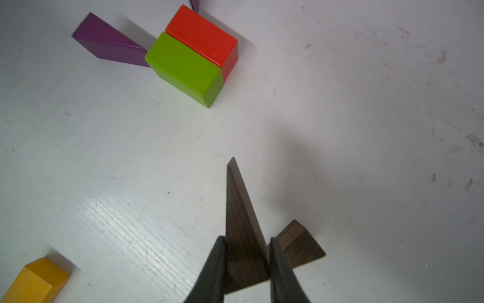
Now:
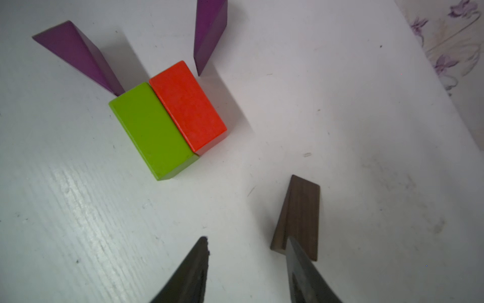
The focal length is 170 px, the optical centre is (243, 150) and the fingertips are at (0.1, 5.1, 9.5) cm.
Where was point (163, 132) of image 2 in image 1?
[192, 61]
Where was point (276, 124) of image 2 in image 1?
[272, 33]
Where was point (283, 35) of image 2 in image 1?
out of view
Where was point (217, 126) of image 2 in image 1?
[230, 40]
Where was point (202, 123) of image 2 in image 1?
[217, 43]
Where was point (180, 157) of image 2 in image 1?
[212, 74]
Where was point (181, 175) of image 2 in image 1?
[217, 103]
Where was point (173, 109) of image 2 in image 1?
[191, 42]
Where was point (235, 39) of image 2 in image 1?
out of view
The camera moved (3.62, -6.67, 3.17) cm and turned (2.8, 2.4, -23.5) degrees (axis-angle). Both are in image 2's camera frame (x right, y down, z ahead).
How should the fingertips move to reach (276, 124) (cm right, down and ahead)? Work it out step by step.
In image 1: (272, 33)
Lens distortion: small, but non-square pixels can throw off triangulation
Depth by eye ≈ 16.3 cm
Right of the camera ≈ 3.1 cm
Down from the camera ≈ -2.3 cm
From the fingertips = (right, down, depth) - fingertips = (3.1, -2.3, 16.3) - (0.1, 5.1, 9.5) = (3.0, -7.4, 6.8) cm
Would the fingertips close on that exact spot? no
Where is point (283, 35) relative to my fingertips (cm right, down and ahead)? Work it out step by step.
In image 1: out of view, so can't triangulate
Depth by eye ≈ 17.6 cm
Right of the camera ≈ 4.1 cm
Down from the camera ≈ -11.1 cm
From the fingertips = (right, down, depth) - fingertips = (4.1, -11.1, 17.6) - (0.1, 5.1, 9.5) = (4.0, -16.2, 8.1) cm
Would the fingertips close on that exact spot? no
